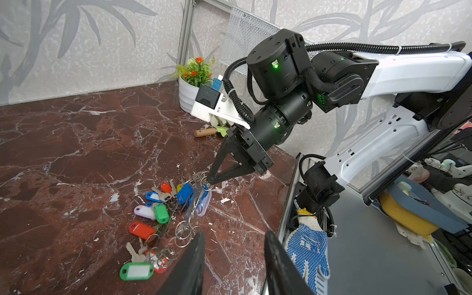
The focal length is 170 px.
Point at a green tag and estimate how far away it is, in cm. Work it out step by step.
Location: (135, 271)
Endpoints: (120, 271), (153, 271)
Size in the image = 153 - 120 = 33 px
True size ≈ 5.1 cm
Distance from the camera = focal length · true size / size in the image = 170 · 5.1 / 33 = 26.3 cm
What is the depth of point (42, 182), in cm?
31.5
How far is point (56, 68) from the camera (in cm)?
48.0
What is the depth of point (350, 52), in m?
0.254
